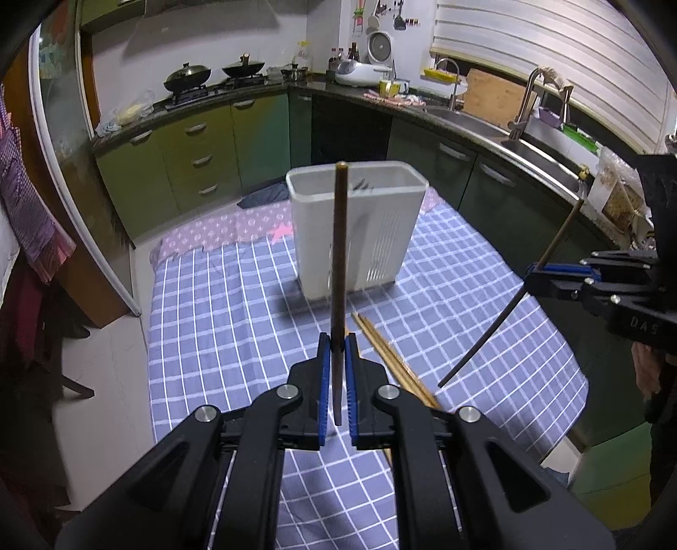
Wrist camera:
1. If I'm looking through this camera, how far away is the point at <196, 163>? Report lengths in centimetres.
135.2 centimetres.
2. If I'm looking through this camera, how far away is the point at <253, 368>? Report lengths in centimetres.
27.8 centimetres.
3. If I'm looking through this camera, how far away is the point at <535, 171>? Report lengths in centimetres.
58.9 centimetres.
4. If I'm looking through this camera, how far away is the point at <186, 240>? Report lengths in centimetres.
41.7 centimetres.
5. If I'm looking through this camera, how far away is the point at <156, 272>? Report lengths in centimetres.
36.5 centimetres.
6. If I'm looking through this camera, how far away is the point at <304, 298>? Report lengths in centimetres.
34.7 centimetres.
